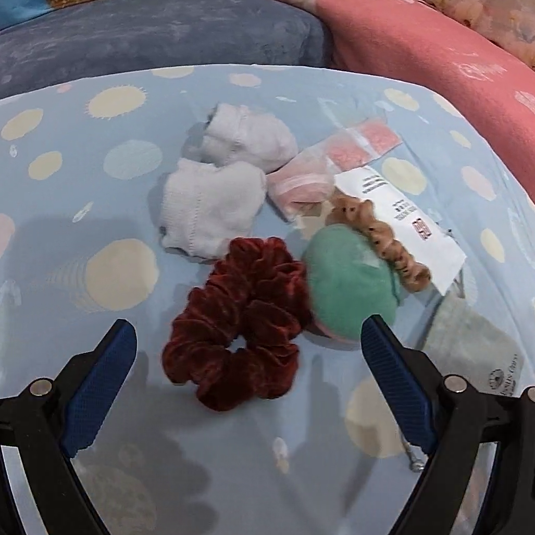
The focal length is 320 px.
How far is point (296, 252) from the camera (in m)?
0.20
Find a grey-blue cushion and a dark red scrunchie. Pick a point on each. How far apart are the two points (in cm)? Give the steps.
Grey-blue cushion: pixel (186, 25), depth ≈ 46.2 cm
Dark red scrunchie: pixel (255, 295), depth ≈ 15.7 cm
Offset across the image ≈ 39.9 cm
Depth offset = 46.2 - 15.7 = 30.5 cm
Total distance = √(offset across the image² + depth offset²) = √(39.9² + 30.5²) = 50.2 cm
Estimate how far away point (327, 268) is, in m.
0.16
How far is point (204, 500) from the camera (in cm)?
11.2
